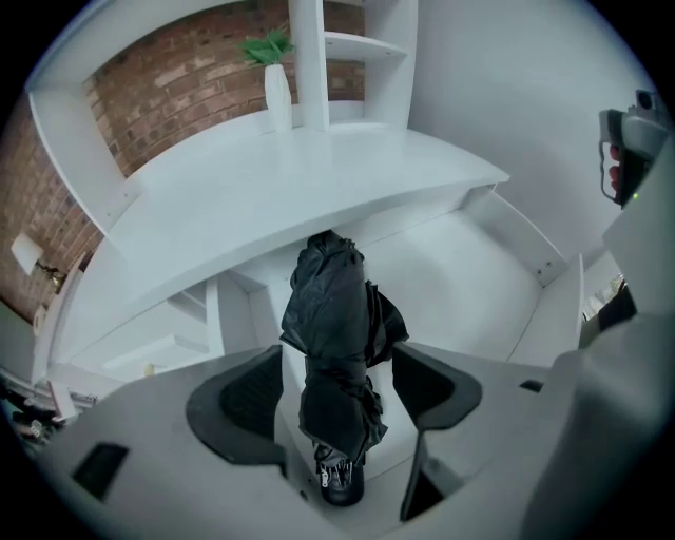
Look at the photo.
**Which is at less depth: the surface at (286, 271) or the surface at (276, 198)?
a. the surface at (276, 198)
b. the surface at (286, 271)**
a. the surface at (276, 198)

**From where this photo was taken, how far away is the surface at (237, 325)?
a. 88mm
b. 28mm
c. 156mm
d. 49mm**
c. 156mm

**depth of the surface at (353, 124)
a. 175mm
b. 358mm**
b. 358mm

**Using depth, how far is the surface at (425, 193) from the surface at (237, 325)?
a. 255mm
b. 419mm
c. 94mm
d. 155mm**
a. 255mm

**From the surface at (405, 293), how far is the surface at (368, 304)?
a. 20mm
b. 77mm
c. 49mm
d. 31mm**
b. 77mm

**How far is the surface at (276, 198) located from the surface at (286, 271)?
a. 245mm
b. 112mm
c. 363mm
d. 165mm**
b. 112mm

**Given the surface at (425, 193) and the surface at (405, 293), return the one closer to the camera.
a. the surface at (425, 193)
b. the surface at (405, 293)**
a. the surface at (425, 193)

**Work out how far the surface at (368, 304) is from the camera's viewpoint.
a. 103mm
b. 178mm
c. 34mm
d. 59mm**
b. 178mm

